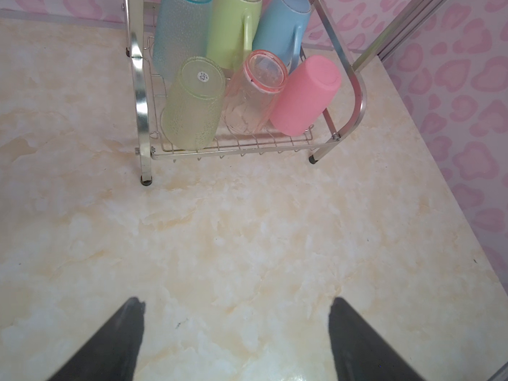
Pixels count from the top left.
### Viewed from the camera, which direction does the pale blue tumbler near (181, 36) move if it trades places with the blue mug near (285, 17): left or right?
right

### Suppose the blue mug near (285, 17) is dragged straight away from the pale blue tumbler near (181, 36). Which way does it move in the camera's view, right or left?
right

